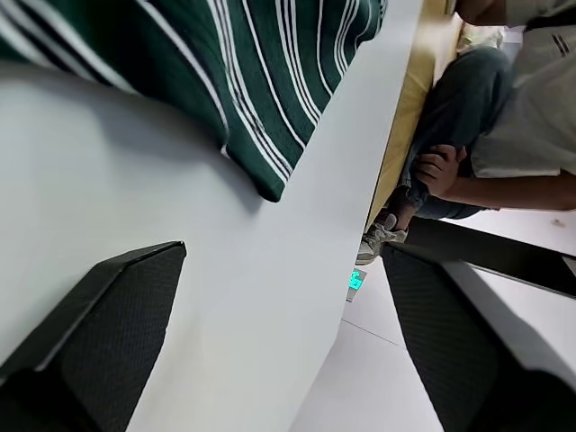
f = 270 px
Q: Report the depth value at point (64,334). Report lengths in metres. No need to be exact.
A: 0.05 metres.
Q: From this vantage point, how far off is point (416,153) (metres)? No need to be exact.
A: 0.73 metres.
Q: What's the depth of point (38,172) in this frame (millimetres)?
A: 69 millimetres.
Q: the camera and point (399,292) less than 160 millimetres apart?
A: Yes.
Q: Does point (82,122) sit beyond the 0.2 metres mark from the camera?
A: No.
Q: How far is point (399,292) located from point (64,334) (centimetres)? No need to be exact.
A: 9 centimetres.
